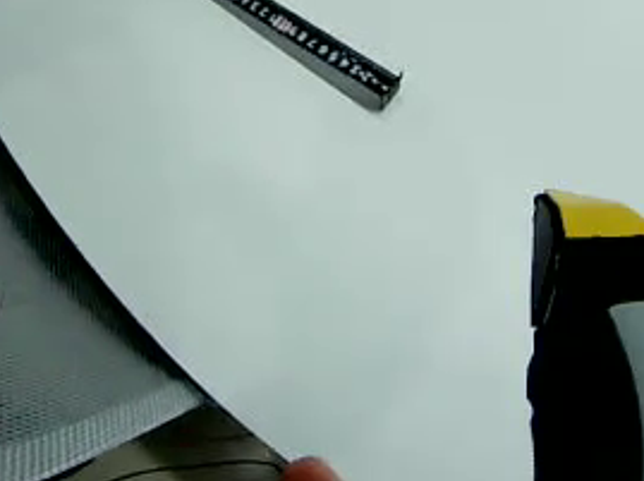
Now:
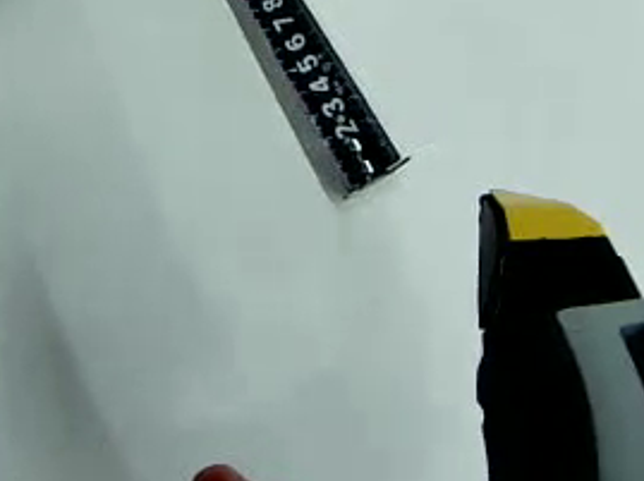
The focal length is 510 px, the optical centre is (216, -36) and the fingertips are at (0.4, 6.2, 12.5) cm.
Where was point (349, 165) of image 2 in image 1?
[376, 88]
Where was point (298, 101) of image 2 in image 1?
[336, 73]
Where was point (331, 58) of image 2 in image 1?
[343, 48]
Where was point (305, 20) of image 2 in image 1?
[322, 36]
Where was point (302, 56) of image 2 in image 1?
[330, 53]
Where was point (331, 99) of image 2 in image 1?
[353, 66]
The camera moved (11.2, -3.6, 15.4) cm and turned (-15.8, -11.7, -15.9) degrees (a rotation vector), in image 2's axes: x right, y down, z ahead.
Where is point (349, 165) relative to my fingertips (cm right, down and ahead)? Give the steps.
Match in image 1: (376, 88)
Lens distortion: significant, but it mostly cancels in the depth
With the camera's turn undone = (376, 88) rotated by (15.8, 11.7, 15.9) degrees = (466, 6)
Shift in y = 6 - 165 = -159 px
Pixels from centre = 6 - (-36) = 42 px
Depth = (focal length * move down - pixels from centre * move ahead) / shift = (510 * (-3.6) - 42 * 15.4) / (-159) = (-1836 - 646.8) / (-159) = -2482.8 / (-159) = 15.6 cm
Right of the camera ~ 4.5 cm
Down from the camera ~ 6.7 cm
From the fingertips = (right, down, depth) - fingertips = (4.5, 6.7, 15.6) - (0.4, 6.2, 12.5) = (4.1, 0.5, 3.1) cm
Would closing now pinch that exact spot? no
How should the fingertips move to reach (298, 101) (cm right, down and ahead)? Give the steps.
Match in image 1: (336, 73)
Lens distortion: small
With the camera's turn undone = (336, 73) rotated by (15.8, 11.7, 15.9) degrees = (430, -21)
Shift in x = 430 - 298 = 132 px
Pixels from centre = 430 - 216 = 214 px
Depth = (focal length * move right - pixels from centre * move ahead) / shift = (510 * 11.2 - 214 * 15.4) / 132 = (5712 - 3295.6) / 132 = 2416.4 / 132 = 18.3 cm
Right of the camera ~ 3.0 cm
Down from the camera ~ 5.1 cm
From the fingertips = (right, down, depth) - fingertips = (3.0, 5.1, 18.3) - (0.4, 6.2, 12.5) = (2.6, -1.1, 5.8) cm
Would closing now pinch that exact spot? no
